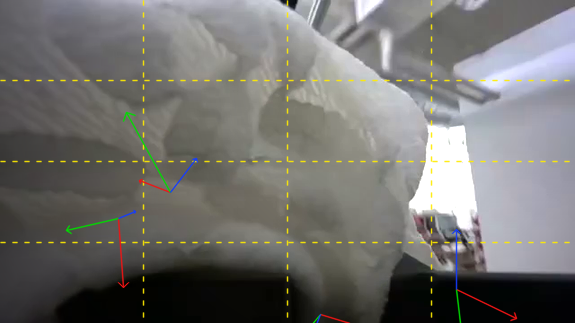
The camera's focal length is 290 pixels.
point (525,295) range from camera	0.035 m.
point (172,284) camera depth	0.036 m.
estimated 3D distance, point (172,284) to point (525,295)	0.043 m.
